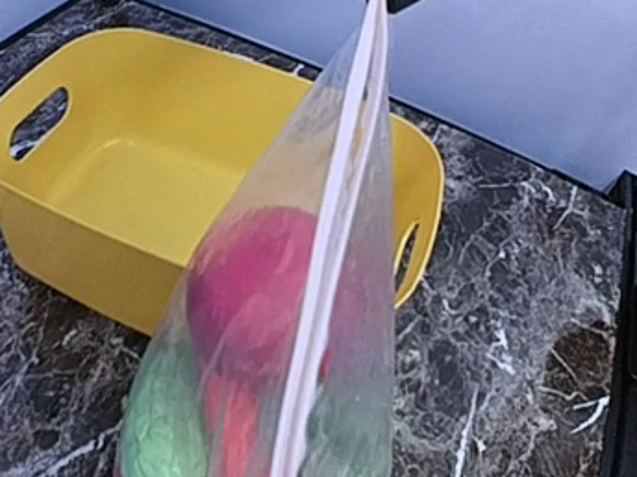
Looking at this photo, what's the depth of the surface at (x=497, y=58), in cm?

70.0cm

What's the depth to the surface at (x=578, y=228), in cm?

63.0cm

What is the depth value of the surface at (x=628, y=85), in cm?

65.6cm

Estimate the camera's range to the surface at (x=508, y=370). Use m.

0.491m

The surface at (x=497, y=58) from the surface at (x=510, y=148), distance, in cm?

12.2cm

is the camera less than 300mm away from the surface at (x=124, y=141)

no

